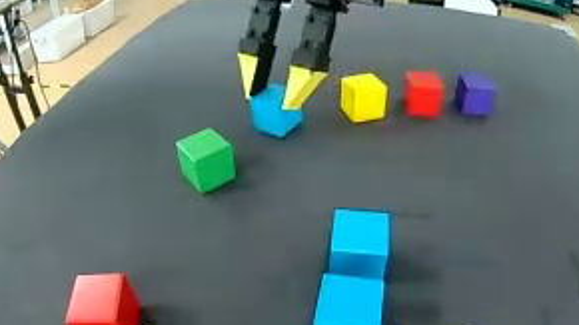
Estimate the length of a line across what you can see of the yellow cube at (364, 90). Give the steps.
Actual size ~ 4.5 cm
Edge pixels: (364, 72), (364, 122)
Apparent size = 122 - 72 = 50 px
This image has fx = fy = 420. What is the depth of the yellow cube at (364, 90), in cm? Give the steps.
Distance = focal length * actual size / apparent size = 420 * 4.5 / 50 = 37.8 cm
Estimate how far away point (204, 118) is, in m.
0.366
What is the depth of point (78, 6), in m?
2.766
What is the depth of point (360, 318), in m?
0.185
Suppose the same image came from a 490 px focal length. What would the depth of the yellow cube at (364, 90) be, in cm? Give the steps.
Distance = focal length * actual size / apparent size = 490 * 4.5 / 50 = 44.1 cm
